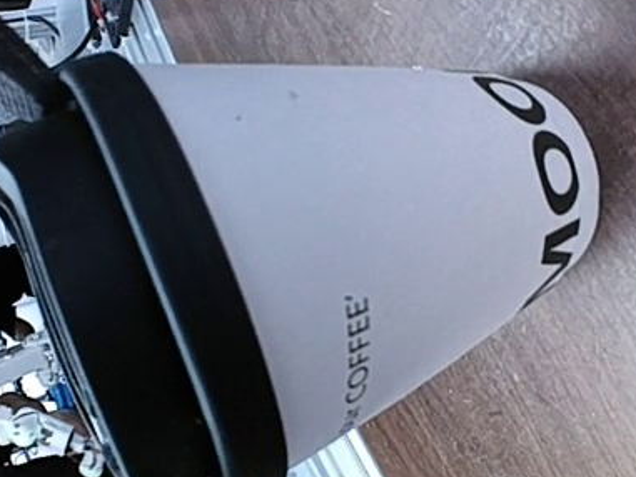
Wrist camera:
depth to the point at (343, 387) (millimetres) = 81
the point at (466, 177) depth (from camera) (millimetres) = 96
the point at (393, 219)-the point at (363, 29) closer to camera = point at (393, 219)
the point at (419, 157) camera depth (millimetres) = 91
farther one between the point at (469, 112) and the point at (294, 432) = point at (469, 112)
real distance the point at (469, 112) to the point at (419, 157) (millimetres) = 22
the point at (363, 29) distance from the point at (294, 432) (millimetres) = 158
